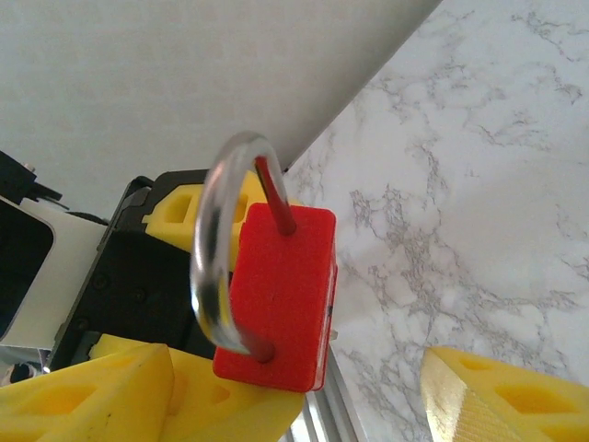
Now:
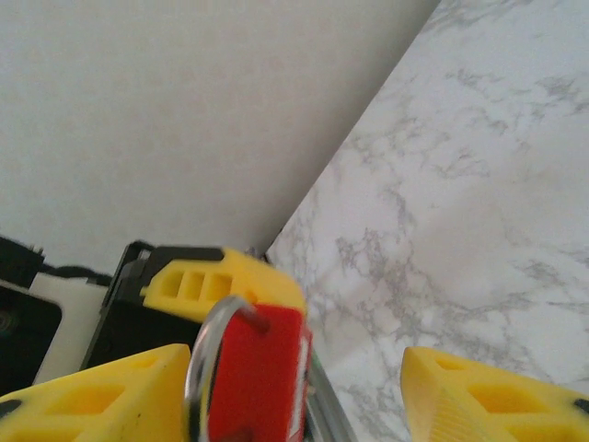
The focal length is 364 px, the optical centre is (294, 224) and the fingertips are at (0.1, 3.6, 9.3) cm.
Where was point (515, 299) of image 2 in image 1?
[558, 298]
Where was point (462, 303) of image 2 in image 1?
[492, 290]
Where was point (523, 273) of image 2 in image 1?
[572, 270]
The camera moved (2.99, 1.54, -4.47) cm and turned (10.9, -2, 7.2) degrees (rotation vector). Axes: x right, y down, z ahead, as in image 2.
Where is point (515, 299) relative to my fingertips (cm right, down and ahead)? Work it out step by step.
In image 1: (558, 298)
Lens distortion: small
Corrected for the turn = (558, 298) rotated by (-10.9, 2, -7.2) degrees = (605, 339)
Disparity in x = 605 - 515 = 90 px
Pixels from centre = 605 - 294 = 311 px
Depth = (focal length × move right - pixels from centre × move ahead) / disparity = (364 × 2.99 - 311 × (-4.47)) / 90 = (1088.36 - (-1390.17)) / 90 = 2478.53 / 90 = 27.5 cm
Right of the camera ≈ 16.9 cm
Down from the camera ≈ 5.8 cm
Offset = (right, down, depth) - fingertips = (16.9, 5.8, 27.5) - (0.1, 3.6, 9.3) = (16.8, 2.2, 18.2) cm
Between the fingers? no
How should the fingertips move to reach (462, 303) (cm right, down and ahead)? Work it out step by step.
In image 1: (492, 290)
Lens distortion: small
Corrected for the turn = (492, 290) rotated by (-10.9, 2, -7.2) degrees = (531, 338)
Disparity in x = 531 - 462 = 69 px
Pixels from centre = 531 - 294 = 237 px
Depth = (focal length × move right - pixels from centre × move ahead) / disparity = (364 × 2.99 - 237 × (-4.47)) / 69 = (1088.36 - (-1059.39)) / 69 = 2147.75 / 69 = 31.1 cm
Right of the camera ≈ 14.6 cm
Down from the camera ≈ 6.9 cm
Offset = (right, down, depth) - fingertips = (14.6, 6.9, 31.1) - (0.1, 3.6, 9.3) = (14.5, 3.3, 21.8) cm
Between the fingers? no
